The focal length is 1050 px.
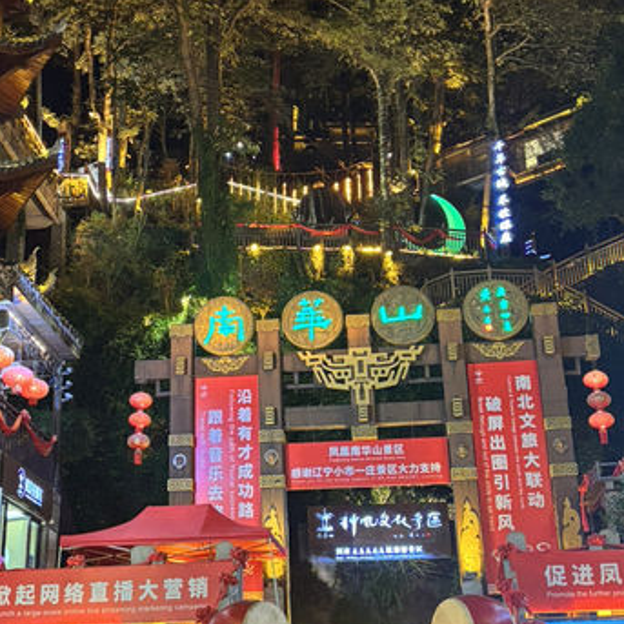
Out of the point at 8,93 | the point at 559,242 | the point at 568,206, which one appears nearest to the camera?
the point at 8,93

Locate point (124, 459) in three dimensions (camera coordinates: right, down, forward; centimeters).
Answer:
(-356, 280, 1980)

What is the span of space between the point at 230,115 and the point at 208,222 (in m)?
7.10

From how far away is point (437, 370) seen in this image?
1905cm

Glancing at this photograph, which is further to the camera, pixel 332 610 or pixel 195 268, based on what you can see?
pixel 195 268

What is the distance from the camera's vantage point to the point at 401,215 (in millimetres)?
23876

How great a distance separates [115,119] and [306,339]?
12.8 m

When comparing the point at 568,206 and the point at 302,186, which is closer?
the point at 568,206

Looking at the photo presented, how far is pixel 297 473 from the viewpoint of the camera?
51.6 feet

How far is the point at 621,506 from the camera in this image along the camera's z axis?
17372mm

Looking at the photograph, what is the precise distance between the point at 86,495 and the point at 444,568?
6834 mm

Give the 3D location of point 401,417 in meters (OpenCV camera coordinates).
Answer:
(1.34, 1.59, 15.93)

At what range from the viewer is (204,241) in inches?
778

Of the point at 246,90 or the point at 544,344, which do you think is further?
the point at 246,90

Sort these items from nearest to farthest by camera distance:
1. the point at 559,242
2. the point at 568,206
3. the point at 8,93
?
the point at 8,93 → the point at 568,206 → the point at 559,242

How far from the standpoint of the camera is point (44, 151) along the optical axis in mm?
24515

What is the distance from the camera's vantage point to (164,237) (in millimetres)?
23459

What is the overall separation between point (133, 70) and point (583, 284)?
12.6 metres

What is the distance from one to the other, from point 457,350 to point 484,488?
2.11m

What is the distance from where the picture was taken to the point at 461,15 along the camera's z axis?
28045mm

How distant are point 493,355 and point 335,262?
312 inches

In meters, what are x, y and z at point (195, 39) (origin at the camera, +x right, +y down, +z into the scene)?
(-2.52, -5.91, 22.41)

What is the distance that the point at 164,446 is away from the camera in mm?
19767
